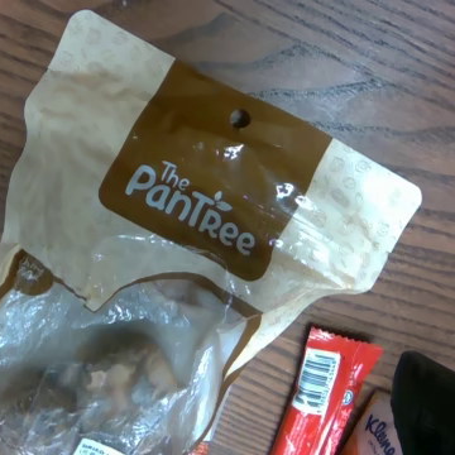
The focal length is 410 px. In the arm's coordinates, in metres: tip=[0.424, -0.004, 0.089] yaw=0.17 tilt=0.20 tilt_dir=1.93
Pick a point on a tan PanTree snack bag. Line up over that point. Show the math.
Tan PanTree snack bag: pixel (199, 215)
Where the gripper would land: (176, 271)
Gap right in the picture ≈ 0.008 m
Gap up in the picture ≈ 0.022 m
Picture right, in the arm's axes = (cos(yaw), sin(yaw)) = (cos(0.17), sin(0.17)) = (0.986, 0.169)
Picture up, in the arm's axes = (-sin(yaw), cos(yaw)) = (-0.169, 0.986)
Move = gap right · picture right + gap up · picture up = 0.008 · (0.986, 0.169) + 0.022 · (-0.169, 0.986) = (0.004, 0.023) m
New position = tip + move = (0.424, -0.004) + (0.004, 0.023) = (0.428, 0.019) m
Distance to move = √(0.004² + 0.023²) = 0.023 m
Lined up to begin with (within 0.02 m)? 0.023 ≥ 0.02, so no
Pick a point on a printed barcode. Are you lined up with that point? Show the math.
Printed barcode: pixel (321, 360)
Where the gripper would land: (176, 271)
Gap right in the picture ≈ 0.067 m
Gap up in the picture ≈ -0.050 m
Picture right, in the arm's axes = (cos(yaw), sin(yaw)) = (cos(0.17), sin(0.17)) = (0.986, 0.169)
Picture up, in the arm's axes = (-sin(yaw), cos(yaw)) = (-0.169, 0.986)
Move = gap right · picture right + gap up · picture up = 0.067 · (0.986, 0.169) + (-0.050) · (-0.169, 0.986) = (0.075, -0.038) m
New position = tip + move = (0.424, -0.004) + (0.075, -0.038) = (0.499, -0.042) m
Distance to move = √(0.075² + (-0.038)²) = 0.084 m
Lined up (within 0.02 m)? 0.084 ≥ 0.02, so no
